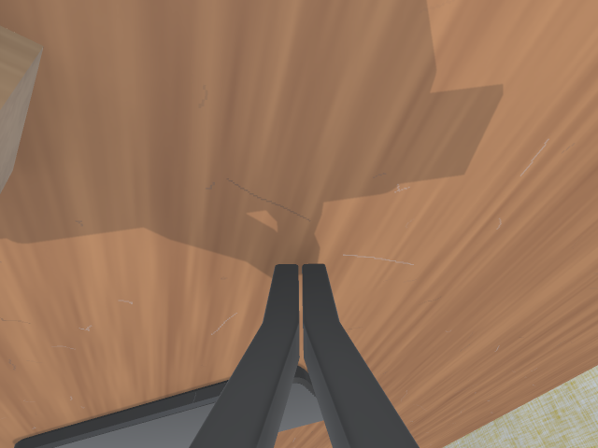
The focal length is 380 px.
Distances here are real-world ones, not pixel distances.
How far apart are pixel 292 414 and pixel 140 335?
10.5 cm

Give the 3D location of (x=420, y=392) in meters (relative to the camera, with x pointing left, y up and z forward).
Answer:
(-0.074, -0.104, 0.235)

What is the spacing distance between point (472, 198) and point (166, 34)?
0.086 meters

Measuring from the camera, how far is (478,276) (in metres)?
0.140

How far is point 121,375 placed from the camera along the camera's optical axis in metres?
0.155

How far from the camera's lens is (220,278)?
4.58 inches

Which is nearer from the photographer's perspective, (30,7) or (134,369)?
(30,7)

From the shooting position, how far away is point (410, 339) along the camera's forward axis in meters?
0.173

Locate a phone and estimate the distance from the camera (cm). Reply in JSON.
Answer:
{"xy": [169, 420], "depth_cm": 17.9}

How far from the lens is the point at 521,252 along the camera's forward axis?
0.433 feet

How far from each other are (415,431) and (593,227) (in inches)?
9.97

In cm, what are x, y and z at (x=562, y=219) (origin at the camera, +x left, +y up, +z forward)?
(-8.3, 0.1, 12.1)

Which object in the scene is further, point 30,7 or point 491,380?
point 491,380

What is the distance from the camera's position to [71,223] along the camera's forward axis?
91 millimetres

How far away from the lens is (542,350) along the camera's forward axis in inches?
8.35

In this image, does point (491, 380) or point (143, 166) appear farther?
point (491, 380)

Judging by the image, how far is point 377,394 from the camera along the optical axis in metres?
0.073
